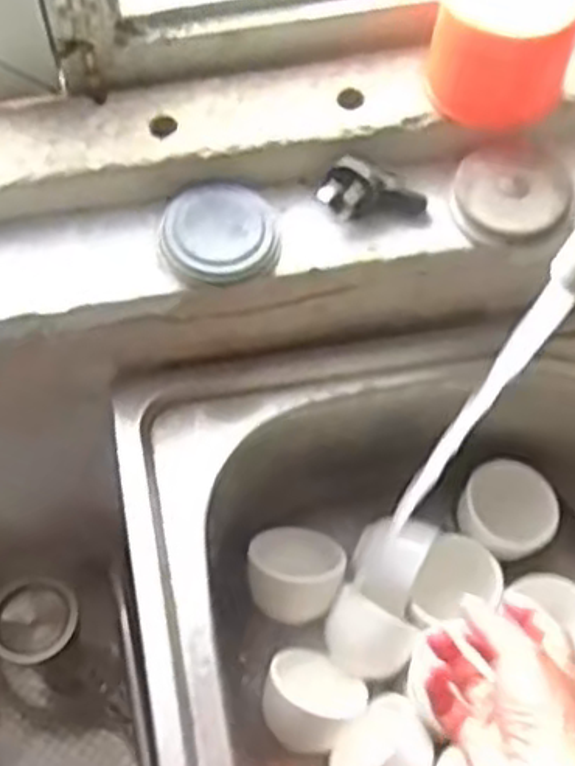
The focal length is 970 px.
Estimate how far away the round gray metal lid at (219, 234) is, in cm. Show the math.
Endpoints: (158, 234), (279, 234)
Actual span ≈ 8.2 cm
Apparent span = 279 − 158 = 121 px
Depth = focal length × actual span / apparent span = 970 × 8.2 / 121 = 65.7 cm
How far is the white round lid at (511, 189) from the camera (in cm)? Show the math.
Endpoints: (449, 195), (574, 195)
Actual span ≈ 8.4 cm
Apparent span = 574 − 449 = 125 px
Depth = focal length × actual span / apparent span = 970 × 8.4 / 125 = 65.2 cm
